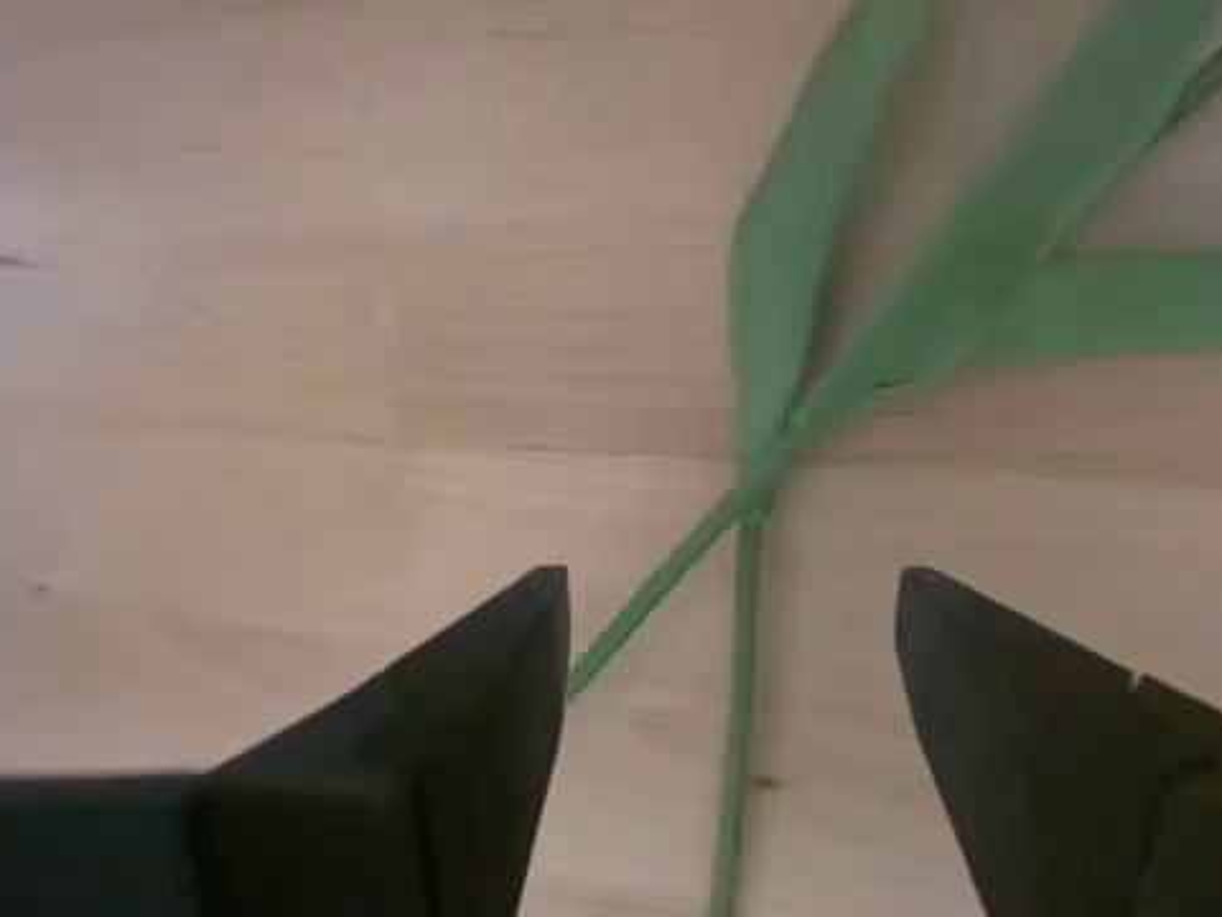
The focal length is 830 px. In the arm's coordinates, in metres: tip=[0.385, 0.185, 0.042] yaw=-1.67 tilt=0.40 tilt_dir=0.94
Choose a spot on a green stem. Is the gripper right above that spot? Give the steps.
Green stem: at (752, 531)
Spot straight below the gripper: (814, 516)
Gap right in the picture ≈ -0.012 m
Gap up in the picture ≈ -0.004 m
Picture right, in the arm's axes = (cos(yaw), sin(yaw)) = (cos(-1.67), sin(-1.67)) = (-0.099, -0.995)
Picture up, in the arm's axes = (-sin(yaw), cos(yaw)) = (0.995, -0.099)
Move = gap right × picture right + gap up × picture up = -0.012 × (-0.099, -0.995) + (-0.004) × (0.995, -0.099) = (-0.003, 0.012) m
Goal = tip + move = (0.385, 0.185) + (-0.003, 0.012) = (0.382, 0.197) m
Length of the move = √((-0.003)² + 0.012²) = 0.012 m
Lined up (within 0.02 m)? 0.012 < 0.02, so yes
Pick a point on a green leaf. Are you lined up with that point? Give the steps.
Green leaf: at (798, 215)
Spot straight below the gripper: (814, 516)
Gap right in the picture ≈ -0.004 m
Gap up in the picture ≈ 0.055 m
Picture right, in the arm's axes = (cos(yaw), sin(yaw)) = (cos(-1.67), sin(-1.67)) = (-0.099, -0.995)
Picture up, in the arm's axes = (-sin(yaw), cos(yaw)) = (0.995, -0.099)
Move = gap right × picture right + gap up × picture up = -0.004 × (-0.099, -0.995) + 0.055 × (0.995, -0.099) = (0.055, -0.001) m
Goal = tip + move = (0.385, 0.185) + (0.055, -0.001) = (0.440, 0.184) m
Length of the move = √(0.055² + (-0.001)²) = 0.055 m
Lined up (within 0.02 m)? 0.055 ≥ 0.02, so no
